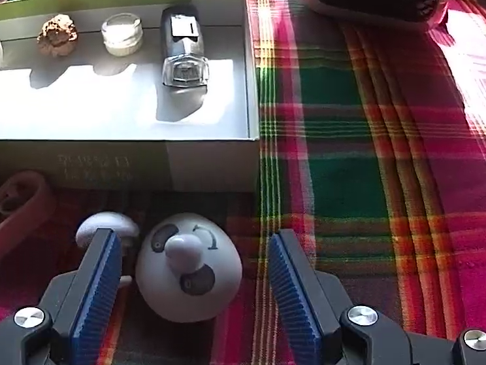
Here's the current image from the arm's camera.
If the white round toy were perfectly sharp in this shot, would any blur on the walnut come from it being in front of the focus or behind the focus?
behind the focus
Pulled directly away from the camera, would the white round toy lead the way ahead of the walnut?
no
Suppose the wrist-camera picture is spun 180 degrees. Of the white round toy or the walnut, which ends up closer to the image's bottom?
the walnut
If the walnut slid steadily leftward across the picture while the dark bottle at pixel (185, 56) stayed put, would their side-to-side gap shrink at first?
no
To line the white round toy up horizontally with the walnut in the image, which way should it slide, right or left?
left
